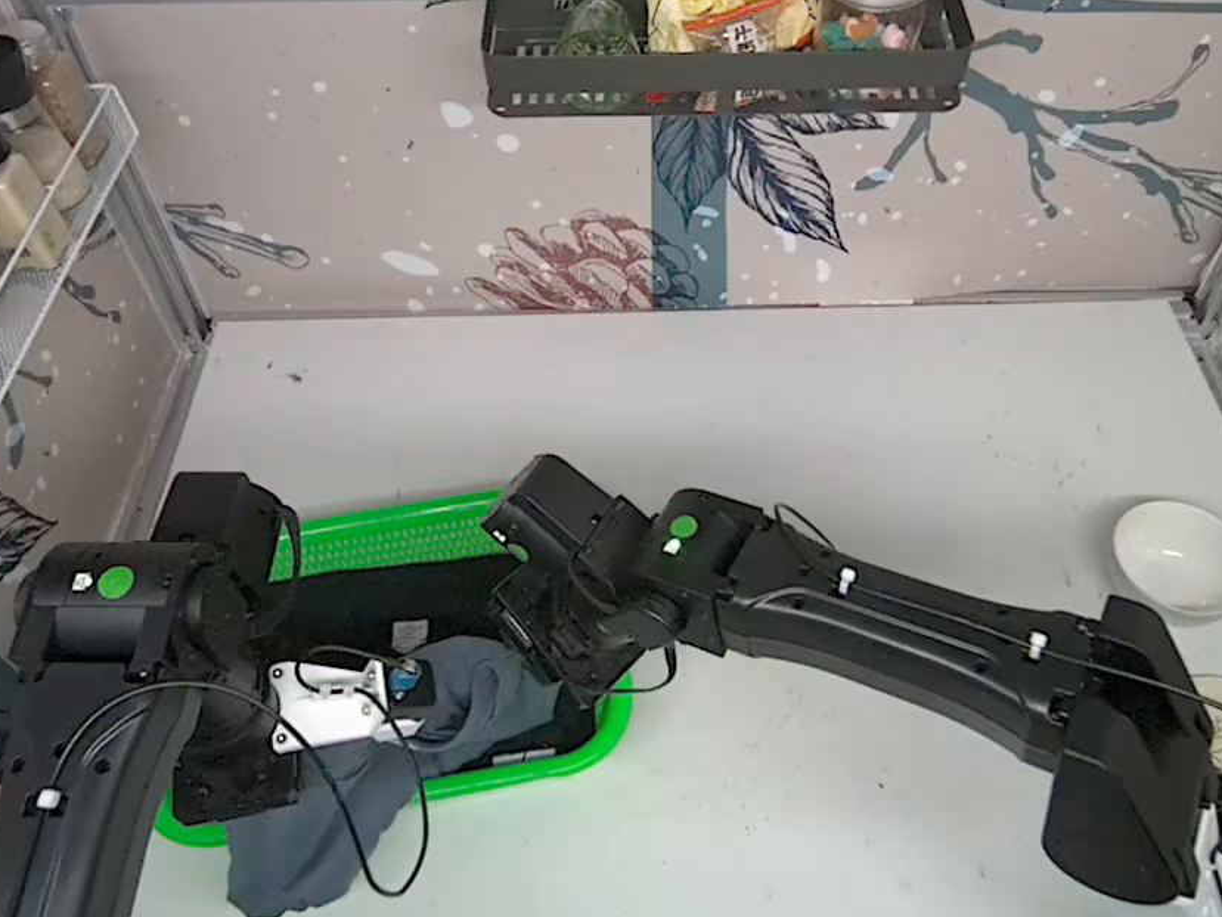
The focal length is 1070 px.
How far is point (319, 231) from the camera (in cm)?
119.6
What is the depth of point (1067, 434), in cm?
112.4
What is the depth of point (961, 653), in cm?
51.5
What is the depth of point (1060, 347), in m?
1.217
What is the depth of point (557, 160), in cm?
115.6
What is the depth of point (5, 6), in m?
0.938
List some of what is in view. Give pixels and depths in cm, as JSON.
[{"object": "green object in shelf", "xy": [598, 33], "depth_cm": 96.2}]
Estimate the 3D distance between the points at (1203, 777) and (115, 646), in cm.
51.3
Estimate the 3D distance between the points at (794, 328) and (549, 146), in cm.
34.7
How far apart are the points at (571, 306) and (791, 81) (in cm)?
45.0
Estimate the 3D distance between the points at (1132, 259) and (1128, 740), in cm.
91.6
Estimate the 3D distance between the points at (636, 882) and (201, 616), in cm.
48.8
